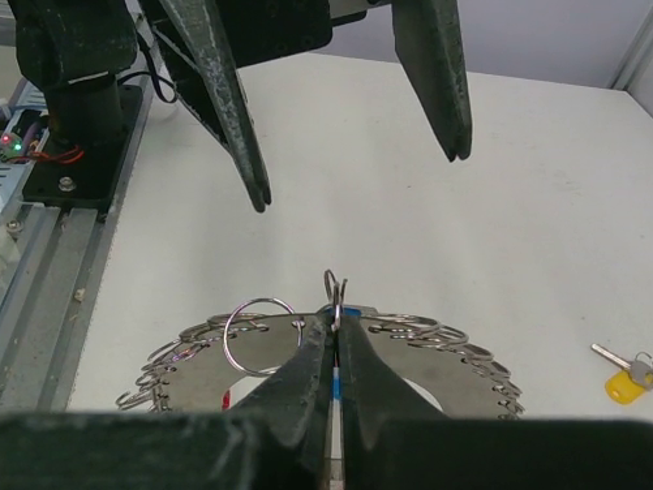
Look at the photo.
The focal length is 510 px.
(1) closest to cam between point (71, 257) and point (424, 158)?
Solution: Point (71, 257)
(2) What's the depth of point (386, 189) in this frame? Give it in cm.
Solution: 51.9 centimetres
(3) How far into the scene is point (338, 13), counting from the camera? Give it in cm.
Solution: 19.1 centimetres
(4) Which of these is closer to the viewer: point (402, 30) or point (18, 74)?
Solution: Point (402, 30)
